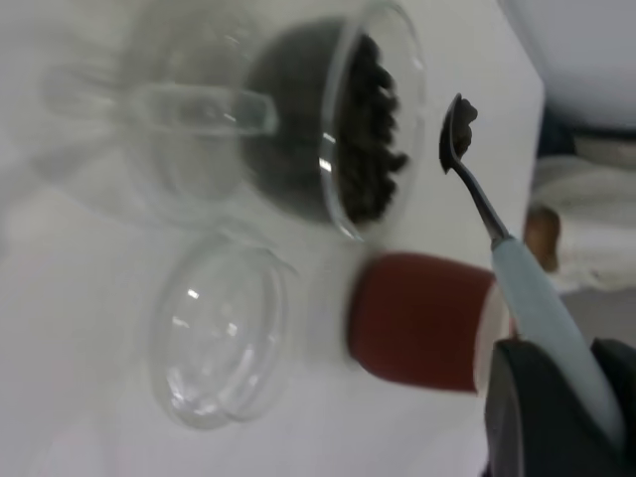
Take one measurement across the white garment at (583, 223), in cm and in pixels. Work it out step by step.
Actual size ≈ 20.7 cm
Edges: (583, 160), (583, 287)
Size in the image = 287 − 160 = 127 px
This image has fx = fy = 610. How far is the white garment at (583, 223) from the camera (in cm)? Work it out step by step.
Distance = focal length × actual size ÷ size in the image = 610 × 20.7 ÷ 127 = 99.4 cm
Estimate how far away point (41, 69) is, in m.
0.189
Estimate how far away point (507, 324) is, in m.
0.439
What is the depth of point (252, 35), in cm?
27.3
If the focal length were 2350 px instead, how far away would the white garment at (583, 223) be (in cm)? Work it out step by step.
Distance = focal length × actual size ÷ size in the image = 2350 × 20.7 ÷ 127 = 383.0 cm
